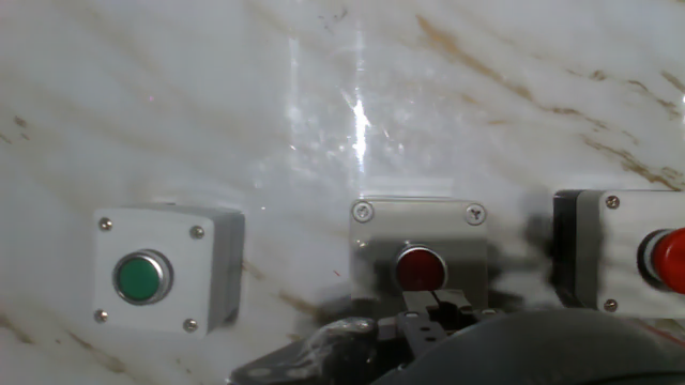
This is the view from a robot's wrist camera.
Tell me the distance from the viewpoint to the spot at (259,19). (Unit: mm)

About 342 millimeters from the camera.

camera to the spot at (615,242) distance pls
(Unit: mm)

The camera is 272 millimeters from the spot at (615,242).

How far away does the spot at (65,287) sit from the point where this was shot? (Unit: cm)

It's about 35.0 centimeters away.

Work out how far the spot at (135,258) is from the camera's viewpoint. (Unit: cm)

Depth: 26.4 centimeters.

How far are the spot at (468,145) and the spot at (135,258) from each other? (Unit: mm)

It comes to 224 millimeters.

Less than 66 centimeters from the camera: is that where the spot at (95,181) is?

Yes.

